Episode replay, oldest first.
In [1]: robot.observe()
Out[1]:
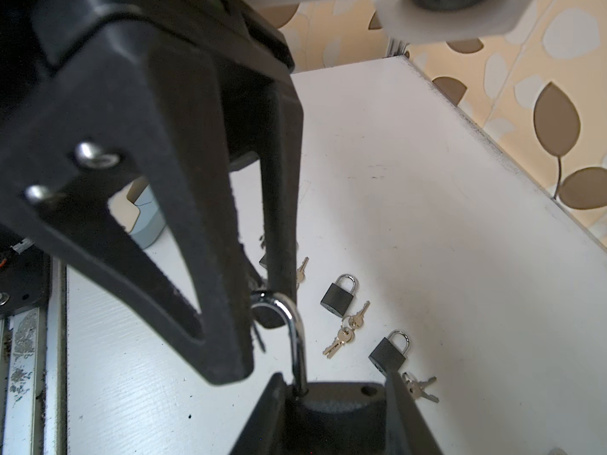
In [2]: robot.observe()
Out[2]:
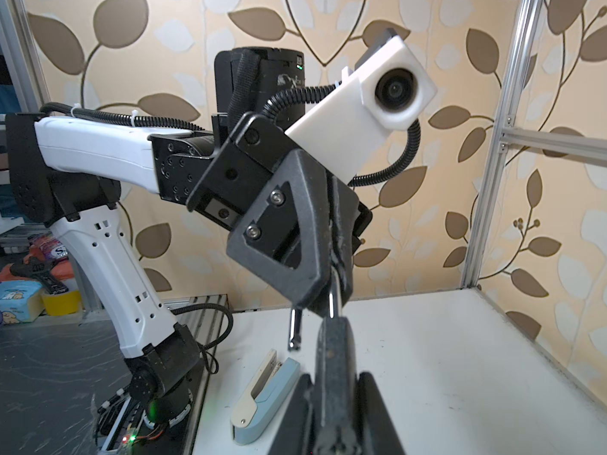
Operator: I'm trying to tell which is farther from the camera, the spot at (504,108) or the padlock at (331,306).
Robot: The spot at (504,108)
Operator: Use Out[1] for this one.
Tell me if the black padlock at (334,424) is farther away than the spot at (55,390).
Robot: No
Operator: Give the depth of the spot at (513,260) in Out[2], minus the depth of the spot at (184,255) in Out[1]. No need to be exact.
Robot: 25 inches
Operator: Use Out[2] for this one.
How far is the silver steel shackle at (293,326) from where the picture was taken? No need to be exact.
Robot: 4 inches
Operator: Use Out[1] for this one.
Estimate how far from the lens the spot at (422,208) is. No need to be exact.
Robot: 17 inches
